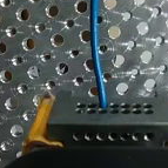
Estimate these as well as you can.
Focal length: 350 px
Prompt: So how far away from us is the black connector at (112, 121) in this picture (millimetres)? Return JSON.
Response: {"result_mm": 107}

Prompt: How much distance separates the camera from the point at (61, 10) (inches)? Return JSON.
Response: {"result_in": 10.0}

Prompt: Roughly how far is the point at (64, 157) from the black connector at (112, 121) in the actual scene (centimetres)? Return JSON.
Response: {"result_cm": 2.7}

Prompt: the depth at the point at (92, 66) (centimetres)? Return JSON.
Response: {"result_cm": 26.2}

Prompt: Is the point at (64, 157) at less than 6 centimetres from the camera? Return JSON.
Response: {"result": false}

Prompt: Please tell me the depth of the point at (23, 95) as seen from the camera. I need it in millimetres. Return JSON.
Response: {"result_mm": 270}

